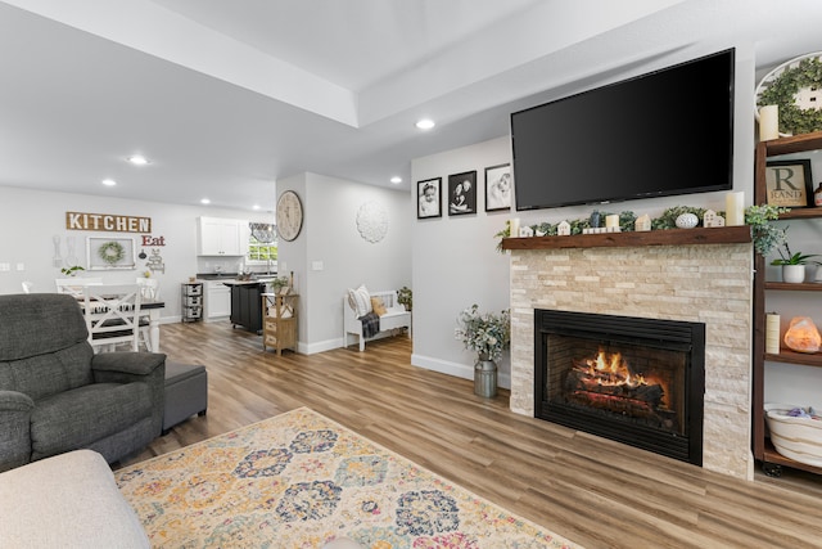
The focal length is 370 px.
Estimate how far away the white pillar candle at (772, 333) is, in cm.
212.1
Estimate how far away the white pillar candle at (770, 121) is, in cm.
212.7
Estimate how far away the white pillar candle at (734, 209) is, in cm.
206.6
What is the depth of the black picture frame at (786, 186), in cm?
225.6
